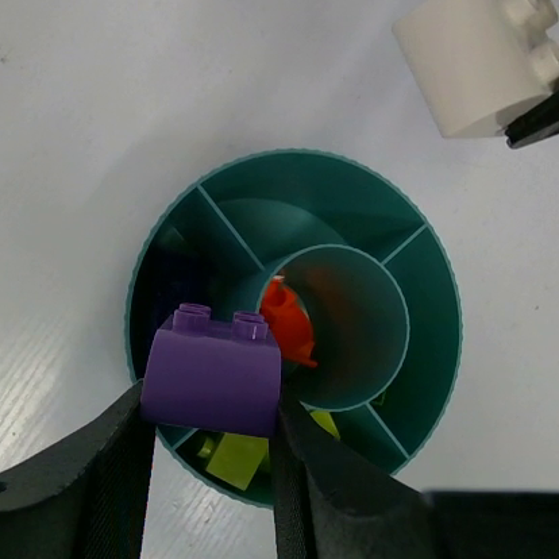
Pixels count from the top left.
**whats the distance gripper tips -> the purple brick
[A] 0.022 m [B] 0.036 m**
A

